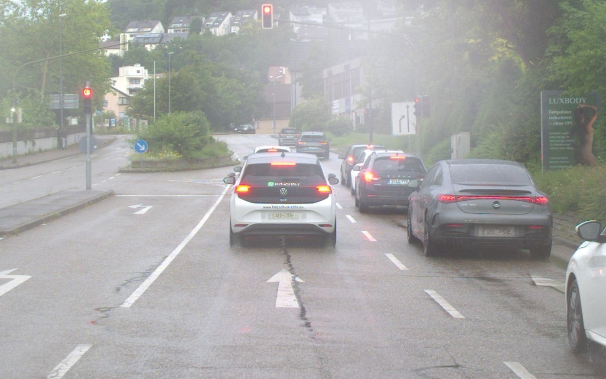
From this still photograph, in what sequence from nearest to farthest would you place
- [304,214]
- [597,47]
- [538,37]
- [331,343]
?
[331,343], [304,214], [597,47], [538,37]

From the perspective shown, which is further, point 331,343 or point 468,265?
point 468,265

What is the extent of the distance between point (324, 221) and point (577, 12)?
17353 millimetres

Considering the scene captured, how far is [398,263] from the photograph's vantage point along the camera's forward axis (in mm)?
21511

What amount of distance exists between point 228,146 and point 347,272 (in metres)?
52.4

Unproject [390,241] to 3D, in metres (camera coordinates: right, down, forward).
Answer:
(1.55, 0.91, 26.23)

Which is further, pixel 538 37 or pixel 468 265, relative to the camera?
pixel 538 37

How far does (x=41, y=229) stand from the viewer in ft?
94.5

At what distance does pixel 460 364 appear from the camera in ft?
36.5

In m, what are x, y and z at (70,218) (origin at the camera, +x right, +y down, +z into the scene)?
(-5.08, 0.64, 32.28)

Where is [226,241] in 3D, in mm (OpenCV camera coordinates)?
(-1314, 887, 25645)

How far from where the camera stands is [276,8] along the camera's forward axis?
59015 millimetres

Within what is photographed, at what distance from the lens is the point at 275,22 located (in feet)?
194

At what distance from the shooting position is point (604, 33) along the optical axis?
3198 cm

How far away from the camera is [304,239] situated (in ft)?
77.7

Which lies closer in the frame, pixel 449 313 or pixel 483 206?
pixel 449 313

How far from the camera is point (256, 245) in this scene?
23856mm

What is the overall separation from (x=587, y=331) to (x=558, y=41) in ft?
95.2

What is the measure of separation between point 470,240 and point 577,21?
53.1 feet

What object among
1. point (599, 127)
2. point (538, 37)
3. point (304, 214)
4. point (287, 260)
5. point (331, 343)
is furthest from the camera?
point (538, 37)

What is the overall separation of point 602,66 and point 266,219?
10.2m

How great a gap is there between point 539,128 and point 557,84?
155 centimetres

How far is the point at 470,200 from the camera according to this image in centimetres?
2197
